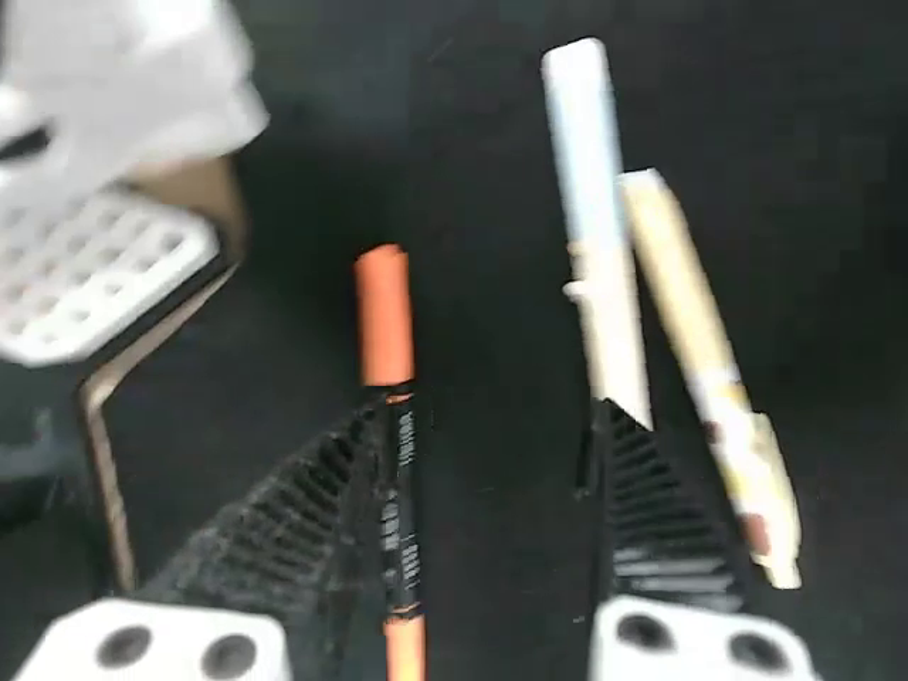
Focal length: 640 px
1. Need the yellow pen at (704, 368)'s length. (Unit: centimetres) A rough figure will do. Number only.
15
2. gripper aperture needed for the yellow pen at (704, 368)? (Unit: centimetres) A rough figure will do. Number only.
2
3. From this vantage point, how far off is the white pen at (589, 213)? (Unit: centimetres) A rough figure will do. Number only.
21
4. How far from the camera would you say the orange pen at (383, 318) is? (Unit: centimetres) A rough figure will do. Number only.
20
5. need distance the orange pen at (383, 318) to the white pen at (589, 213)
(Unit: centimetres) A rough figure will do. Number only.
8
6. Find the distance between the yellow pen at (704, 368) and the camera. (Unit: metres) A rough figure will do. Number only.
0.21
